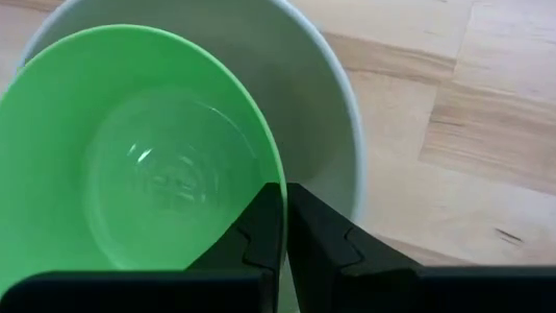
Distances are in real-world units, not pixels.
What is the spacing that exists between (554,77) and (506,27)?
3.4cm

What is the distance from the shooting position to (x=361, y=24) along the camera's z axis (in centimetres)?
18.5

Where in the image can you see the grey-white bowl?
[326,115]

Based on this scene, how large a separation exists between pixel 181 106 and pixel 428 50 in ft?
0.44

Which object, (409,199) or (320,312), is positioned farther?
(409,199)

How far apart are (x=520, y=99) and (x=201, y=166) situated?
163mm

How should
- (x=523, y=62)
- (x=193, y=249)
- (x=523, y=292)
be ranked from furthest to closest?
1. (x=523, y=62)
2. (x=193, y=249)
3. (x=523, y=292)

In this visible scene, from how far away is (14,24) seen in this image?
0.21 metres

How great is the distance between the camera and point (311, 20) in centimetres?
18.8

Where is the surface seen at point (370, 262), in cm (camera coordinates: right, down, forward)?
(1.6, 1.9, 6.1)

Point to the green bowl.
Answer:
(128,171)

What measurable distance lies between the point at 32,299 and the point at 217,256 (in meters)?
0.03

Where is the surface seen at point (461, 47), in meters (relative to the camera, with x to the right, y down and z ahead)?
(0.096, -0.057, 0.180)

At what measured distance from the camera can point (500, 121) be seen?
0.18 m

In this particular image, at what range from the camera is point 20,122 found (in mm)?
120

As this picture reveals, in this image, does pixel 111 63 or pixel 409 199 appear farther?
pixel 409 199

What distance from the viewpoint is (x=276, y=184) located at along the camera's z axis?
0.335 ft

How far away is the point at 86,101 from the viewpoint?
0.13 metres

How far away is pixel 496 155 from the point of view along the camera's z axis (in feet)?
0.59
